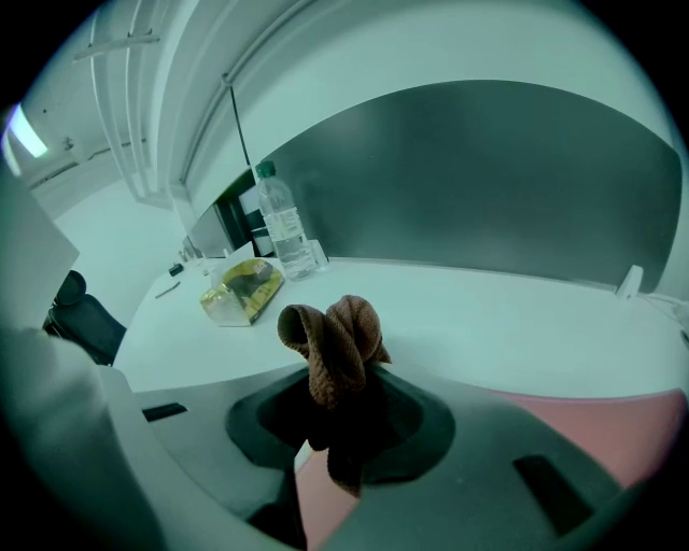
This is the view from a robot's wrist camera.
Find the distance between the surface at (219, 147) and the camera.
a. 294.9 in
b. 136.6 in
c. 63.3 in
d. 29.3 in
d
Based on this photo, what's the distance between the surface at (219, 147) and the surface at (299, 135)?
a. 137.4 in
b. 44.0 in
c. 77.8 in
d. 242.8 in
b
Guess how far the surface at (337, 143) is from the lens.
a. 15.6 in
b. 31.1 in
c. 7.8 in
c
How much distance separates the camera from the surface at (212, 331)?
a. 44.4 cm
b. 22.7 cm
b
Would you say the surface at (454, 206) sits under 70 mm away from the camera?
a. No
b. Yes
a
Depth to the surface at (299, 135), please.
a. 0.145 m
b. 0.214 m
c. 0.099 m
b
